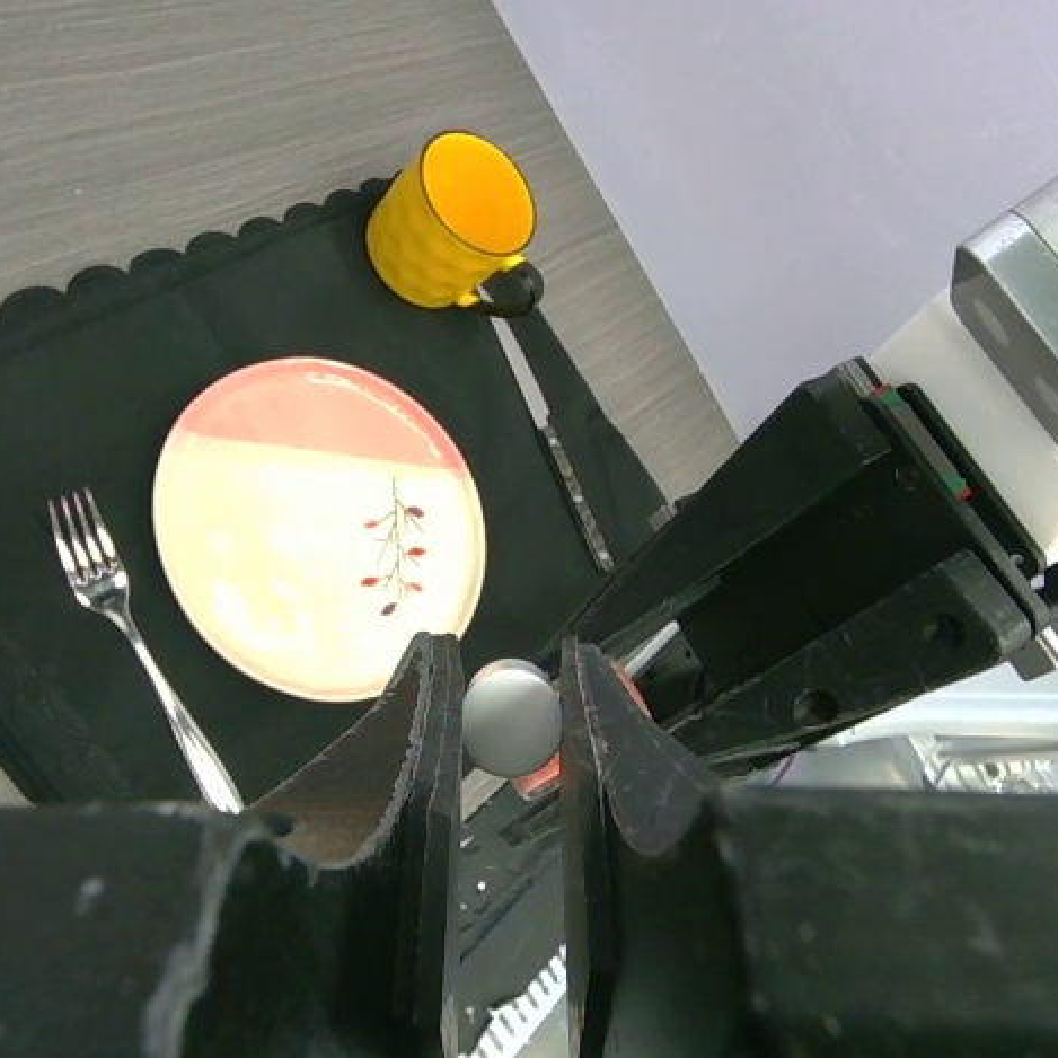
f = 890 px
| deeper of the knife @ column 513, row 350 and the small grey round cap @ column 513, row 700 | the knife |
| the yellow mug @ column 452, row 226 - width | 109 mm |
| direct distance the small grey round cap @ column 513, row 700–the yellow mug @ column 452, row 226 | 515 mm |
